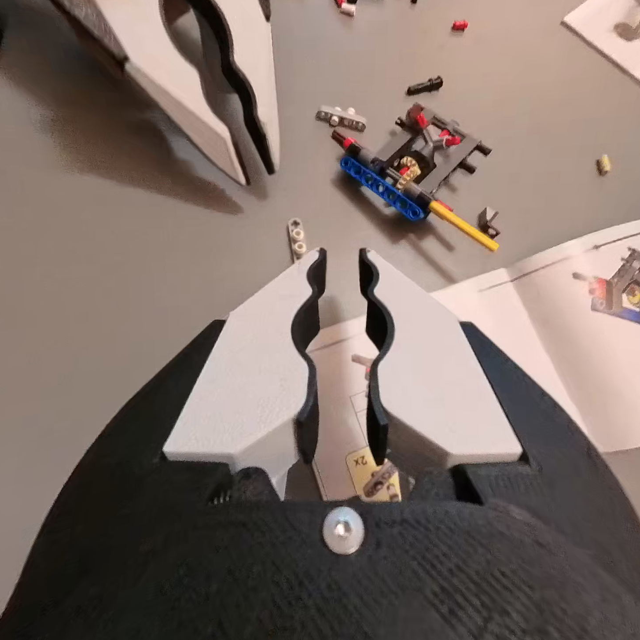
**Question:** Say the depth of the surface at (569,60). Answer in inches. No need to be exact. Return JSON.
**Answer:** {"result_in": 9}

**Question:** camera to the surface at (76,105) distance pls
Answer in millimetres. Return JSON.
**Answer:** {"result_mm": 201}

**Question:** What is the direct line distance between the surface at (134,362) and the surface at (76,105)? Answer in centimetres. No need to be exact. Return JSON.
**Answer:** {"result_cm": 15}

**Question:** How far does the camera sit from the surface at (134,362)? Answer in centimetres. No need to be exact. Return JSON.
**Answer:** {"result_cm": 18}

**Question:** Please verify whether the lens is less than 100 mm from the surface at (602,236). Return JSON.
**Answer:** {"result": false}

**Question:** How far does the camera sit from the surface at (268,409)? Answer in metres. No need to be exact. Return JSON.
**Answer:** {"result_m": 0.07}

